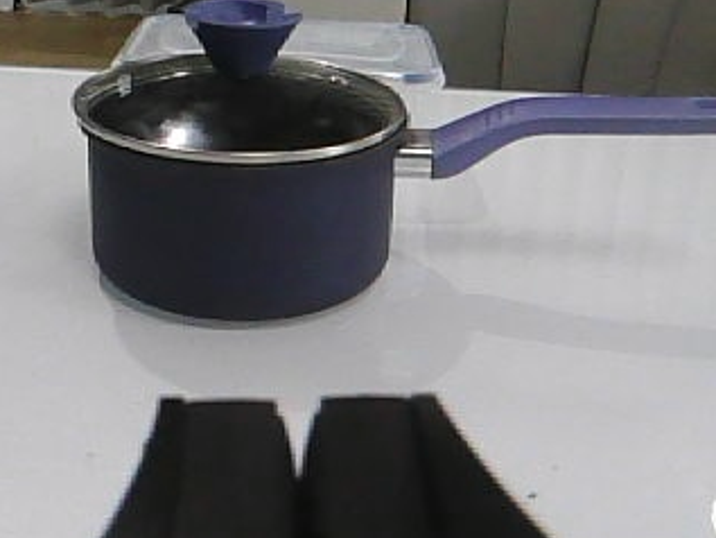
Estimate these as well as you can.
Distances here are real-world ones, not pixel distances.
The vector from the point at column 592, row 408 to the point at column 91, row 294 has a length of two hundred fifty millimetres.
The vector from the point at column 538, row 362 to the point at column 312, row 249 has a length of one hundred eighteen millimetres.
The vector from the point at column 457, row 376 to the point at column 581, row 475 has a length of eighty millimetres.
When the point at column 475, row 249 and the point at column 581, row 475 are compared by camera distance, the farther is the point at column 475, row 249.
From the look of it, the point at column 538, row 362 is five hundred thirty-six millimetres from the camera.
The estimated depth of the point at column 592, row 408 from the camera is five hundred three millimetres.
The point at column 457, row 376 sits five hundred seventeen millimetres from the camera.
